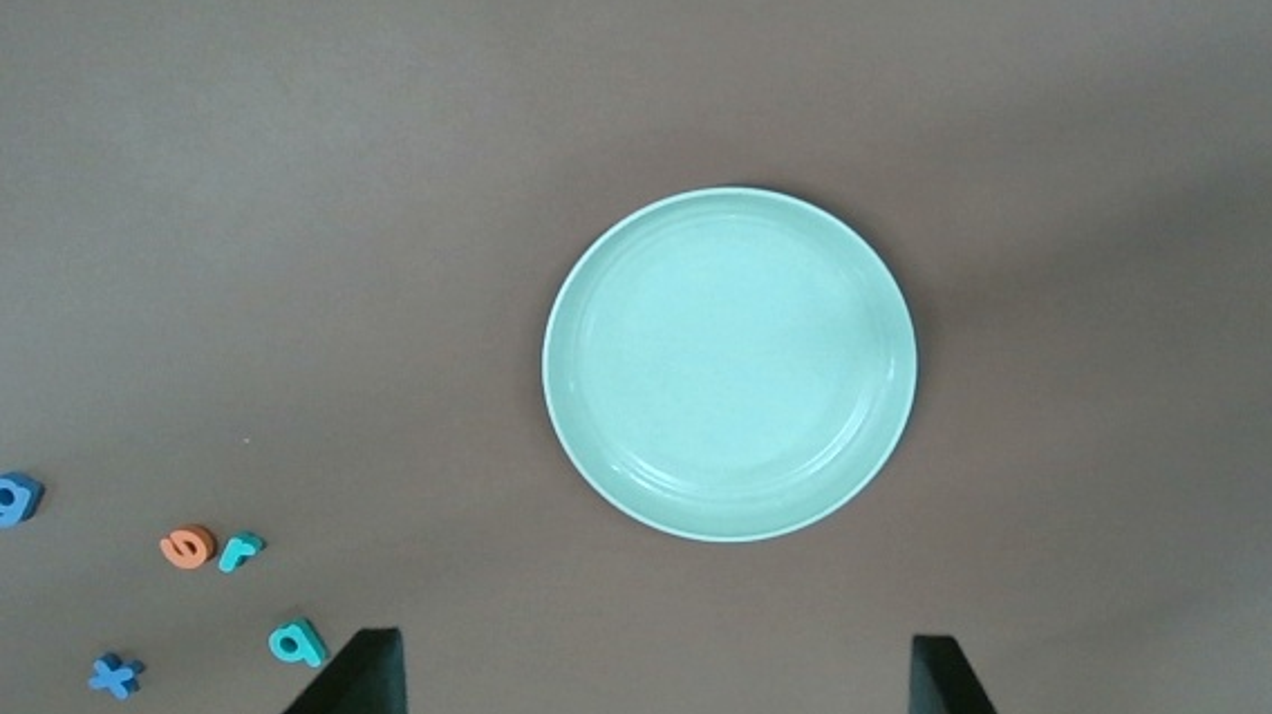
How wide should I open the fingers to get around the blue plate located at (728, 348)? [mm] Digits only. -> 198
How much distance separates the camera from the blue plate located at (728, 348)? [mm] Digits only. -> 478
